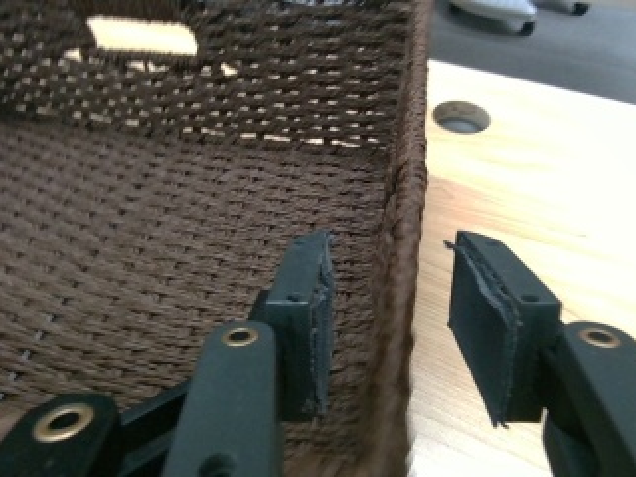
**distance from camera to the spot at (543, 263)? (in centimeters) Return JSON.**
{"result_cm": 26.0}

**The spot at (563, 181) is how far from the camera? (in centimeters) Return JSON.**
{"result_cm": 30.6}

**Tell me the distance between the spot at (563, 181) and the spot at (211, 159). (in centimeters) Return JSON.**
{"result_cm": 26.0}

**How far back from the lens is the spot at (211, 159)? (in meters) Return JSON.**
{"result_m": 0.322}

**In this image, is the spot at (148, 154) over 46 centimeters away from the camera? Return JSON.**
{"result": false}

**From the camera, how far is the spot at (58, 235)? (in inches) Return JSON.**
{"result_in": 11.1}

